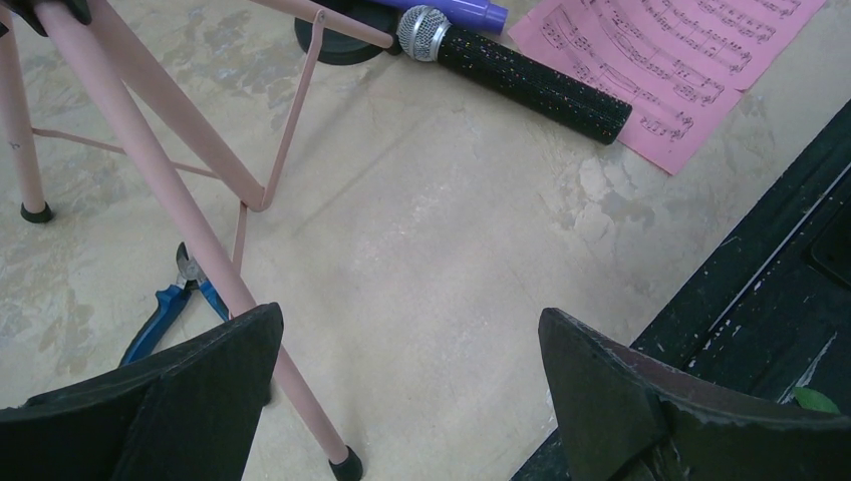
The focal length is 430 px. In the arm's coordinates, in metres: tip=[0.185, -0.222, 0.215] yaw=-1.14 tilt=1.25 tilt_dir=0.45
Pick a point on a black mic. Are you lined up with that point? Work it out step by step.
Black mic: pixel (542, 89)
Going straight down, the gripper lands at: (434, 379)
Error right in the image ≈ 0.101 m
Error up in the image ≈ 0.248 m
Image right, in the arm's axes = (cos(yaw), sin(yaw)) = (cos(-1.14), sin(-1.14)) = (0.418, -0.909)
Image up, in the arm's axes = (-sin(yaw), cos(yaw)) = (0.909, 0.418)
Move = error right × image right + error up × image up = 0.101 × (0.418, -0.909) + 0.248 × (0.909, 0.418) = (0.268, 0.012) m
Goal = tip + move = (0.185, -0.222) + (0.268, 0.012) = (0.453, -0.210) m
Length of the move = √(0.268² + 0.012²) = 0.268 m
Lined up (within 0.02 m)? 0.268 ≥ 0.02, so no
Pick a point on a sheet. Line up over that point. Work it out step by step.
Sheet: pixel (674, 54)
Going straight down, the gripper lands at: (434, 379)
Error right in the image ≈ 0.248 m
Error up in the image ≈ 0.317 m
Image right, in the arm's axes = (cos(yaw), sin(yaw)) = (cos(-1.14), sin(-1.14)) = (0.418, -0.909)
Image up, in the arm's axes = (-sin(yaw), cos(yaw)) = (0.909, 0.418)
Move = error right × image right + error up × image up = 0.248 × (0.418, -0.909) + 0.317 × (0.909, 0.418) = (0.392, -0.093) m
Goal = tip + move = (0.185, -0.222) + (0.392, -0.093) = (0.577, -0.315) m
Length of the move = √(0.392² + (-0.093)²) = 0.403 m
Already lined up (within 0.02 m)? 0.403 ≥ 0.02, so no
